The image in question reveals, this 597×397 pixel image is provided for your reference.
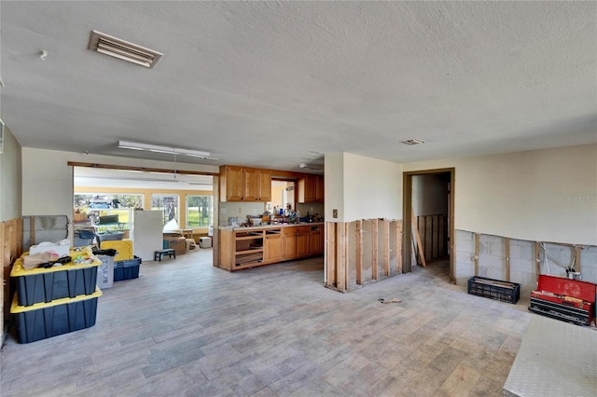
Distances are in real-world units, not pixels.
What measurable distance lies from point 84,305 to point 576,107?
5.31 m

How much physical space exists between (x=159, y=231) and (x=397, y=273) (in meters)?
5.83

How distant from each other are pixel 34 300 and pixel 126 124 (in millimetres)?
2107

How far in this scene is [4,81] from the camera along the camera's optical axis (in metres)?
1.80

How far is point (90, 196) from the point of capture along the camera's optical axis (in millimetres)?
10141

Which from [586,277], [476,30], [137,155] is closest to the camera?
[476,30]

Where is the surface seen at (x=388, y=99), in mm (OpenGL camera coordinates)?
(716, 790, -2160)

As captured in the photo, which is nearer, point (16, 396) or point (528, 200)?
point (16, 396)

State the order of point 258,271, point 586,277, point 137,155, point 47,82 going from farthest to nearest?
point 258,271, point 137,155, point 586,277, point 47,82

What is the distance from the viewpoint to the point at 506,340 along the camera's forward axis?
2885 millimetres

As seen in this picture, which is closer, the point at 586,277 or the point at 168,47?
the point at 168,47

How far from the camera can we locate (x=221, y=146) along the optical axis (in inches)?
159

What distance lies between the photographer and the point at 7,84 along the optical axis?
73.0 inches

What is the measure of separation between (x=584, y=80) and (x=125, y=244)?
670 centimetres

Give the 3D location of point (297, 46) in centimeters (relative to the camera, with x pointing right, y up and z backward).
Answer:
(-1, 80, -142)

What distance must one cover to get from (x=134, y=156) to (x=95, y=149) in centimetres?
64

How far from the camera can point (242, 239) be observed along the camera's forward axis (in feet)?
19.9

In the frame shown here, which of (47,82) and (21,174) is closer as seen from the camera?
(47,82)

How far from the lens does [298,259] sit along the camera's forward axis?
6.94 m

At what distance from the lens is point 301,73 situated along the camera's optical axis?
172 cm

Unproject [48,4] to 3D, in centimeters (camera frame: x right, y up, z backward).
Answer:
(-101, 79, -110)

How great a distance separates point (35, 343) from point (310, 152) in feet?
13.4

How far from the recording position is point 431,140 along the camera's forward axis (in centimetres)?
356
